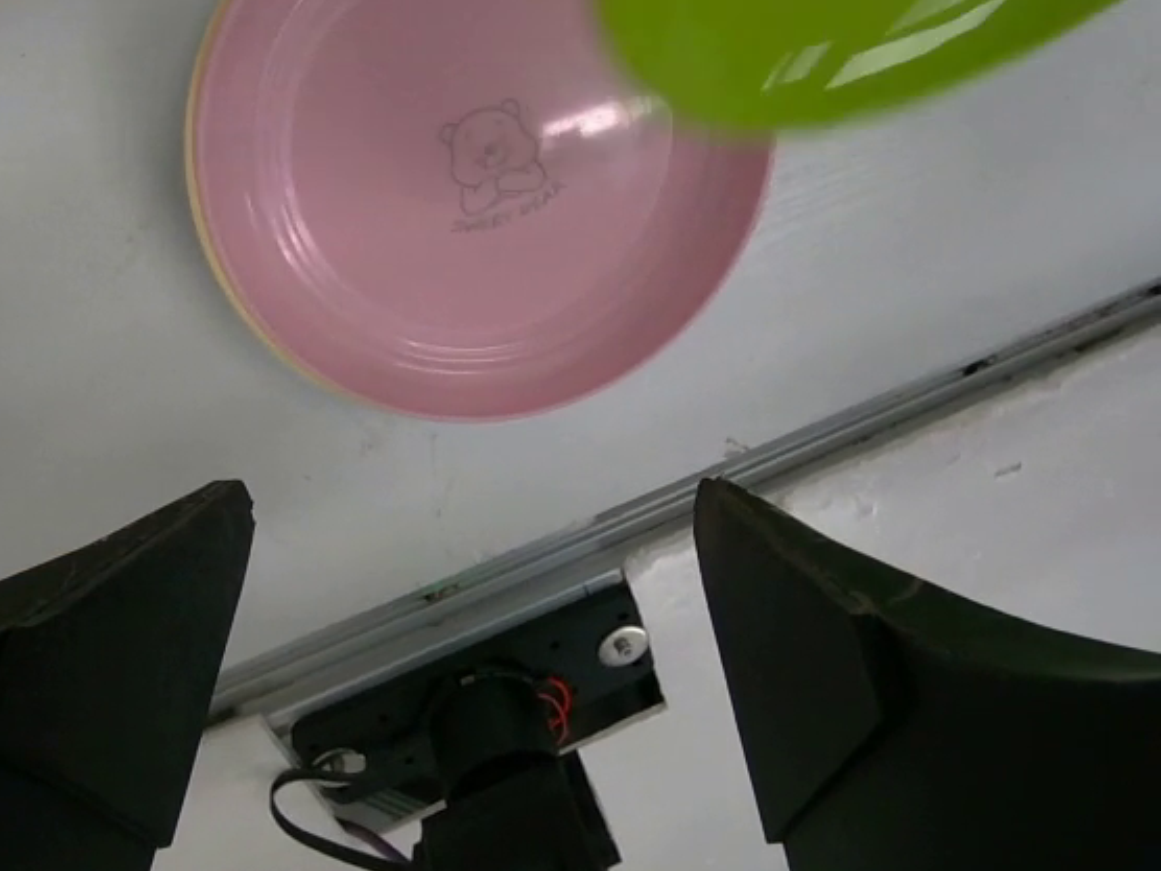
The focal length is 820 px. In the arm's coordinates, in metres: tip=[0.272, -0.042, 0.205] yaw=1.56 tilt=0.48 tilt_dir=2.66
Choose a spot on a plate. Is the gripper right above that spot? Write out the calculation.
Plate: at (466, 228)
Where the gripper would land: (371, 247)
Error right in the image ≈ 0.037 m
Error up in the image ≈ 0.004 m
Image right, in the arm's axes = (cos(yaw), sin(yaw)) = (cos(1.56), sin(1.56)) = (0.011, 1.000)
Image up, in the arm's axes = (-sin(yaw), cos(yaw)) = (-1.000, 0.011)
Move = error right × image right + error up × image up = 0.037 × (0.011, 1.000) + 0.004 × (-1.000, 0.011) = (-0.004, 0.037) m
New position = tip + move = (0.272, -0.042) + (-0.004, 0.037) = (0.268, -0.005) m
Length of the move = √((-0.004)² + 0.037²) = 0.037 m
Lined up (within 0.02 m)? 0.037 ≥ 0.02, so no
